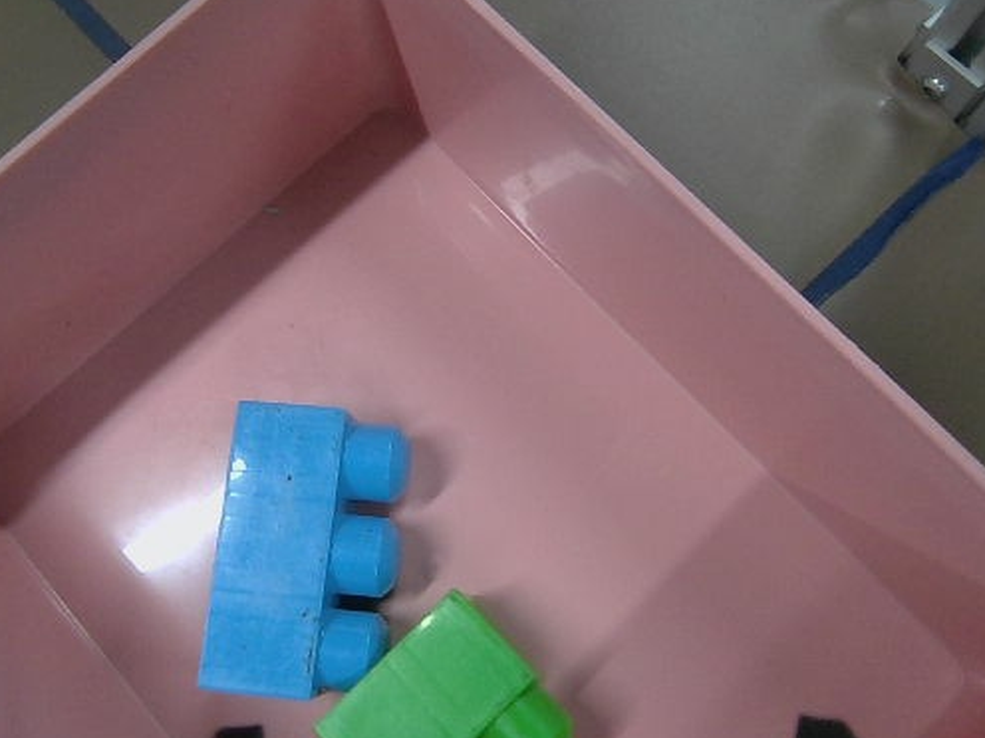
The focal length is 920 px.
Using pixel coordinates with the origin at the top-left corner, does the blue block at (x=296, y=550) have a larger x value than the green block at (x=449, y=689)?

no

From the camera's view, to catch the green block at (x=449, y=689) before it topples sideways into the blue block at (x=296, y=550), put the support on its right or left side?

left

